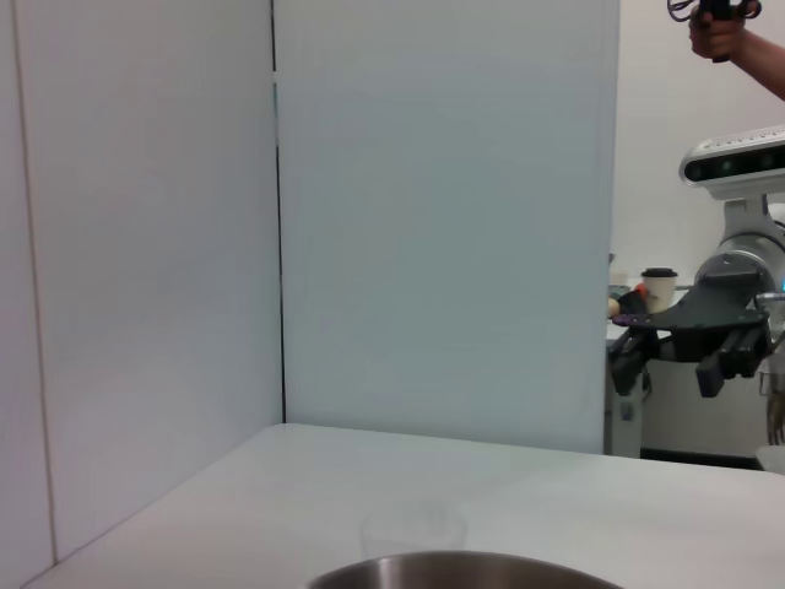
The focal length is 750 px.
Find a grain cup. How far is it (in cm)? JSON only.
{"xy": [413, 530], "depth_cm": 66.2}
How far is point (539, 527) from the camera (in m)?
0.67
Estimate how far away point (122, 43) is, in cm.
65.5
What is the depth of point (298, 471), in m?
0.81
